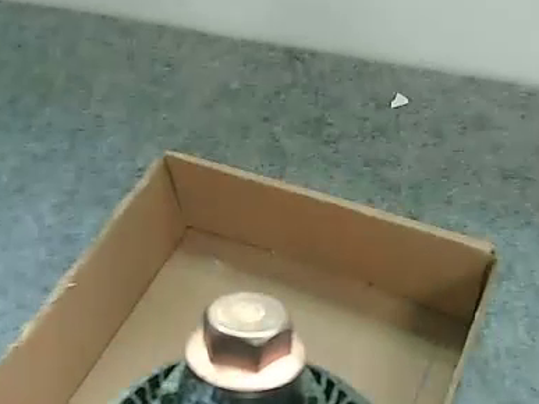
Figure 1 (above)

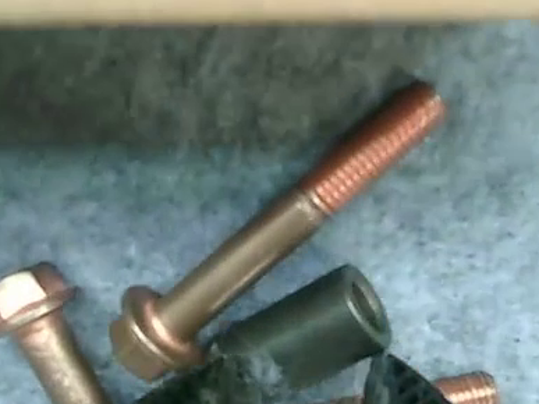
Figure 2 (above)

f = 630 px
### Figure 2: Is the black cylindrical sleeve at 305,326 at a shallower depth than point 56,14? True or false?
false

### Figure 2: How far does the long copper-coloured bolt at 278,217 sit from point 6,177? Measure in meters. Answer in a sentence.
My estimate is 0.048 meters.

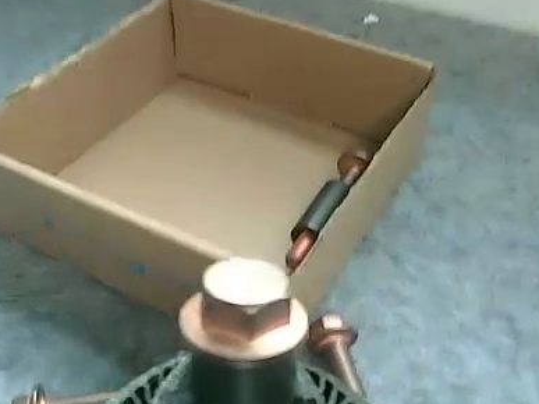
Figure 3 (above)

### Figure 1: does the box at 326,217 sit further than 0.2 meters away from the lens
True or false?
true

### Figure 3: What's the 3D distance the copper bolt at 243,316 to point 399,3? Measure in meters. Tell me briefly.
Approximately 0.407 meters.

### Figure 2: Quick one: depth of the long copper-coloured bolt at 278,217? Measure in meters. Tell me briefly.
Somewhere near 0.107 meters.

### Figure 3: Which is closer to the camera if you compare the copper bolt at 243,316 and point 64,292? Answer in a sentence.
The copper bolt at 243,316 is closest.

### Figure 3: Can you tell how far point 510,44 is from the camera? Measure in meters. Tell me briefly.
Around 0.413 meters.

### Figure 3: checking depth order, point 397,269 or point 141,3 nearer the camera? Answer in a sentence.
That's point 397,269.

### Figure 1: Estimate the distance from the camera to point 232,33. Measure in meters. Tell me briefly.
Close to 0.431 meters.

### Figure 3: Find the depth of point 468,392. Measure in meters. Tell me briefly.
Roughly 0.227 meters.

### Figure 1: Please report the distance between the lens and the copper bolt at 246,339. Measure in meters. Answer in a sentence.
I'd estimate 0.097 meters.

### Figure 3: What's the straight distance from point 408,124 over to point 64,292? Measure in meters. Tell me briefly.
Just about 0.163 meters.

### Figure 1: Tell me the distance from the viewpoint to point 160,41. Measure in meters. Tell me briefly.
Close to 0.437 meters.

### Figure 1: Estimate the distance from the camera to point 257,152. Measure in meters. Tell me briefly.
Around 0.357 meters.

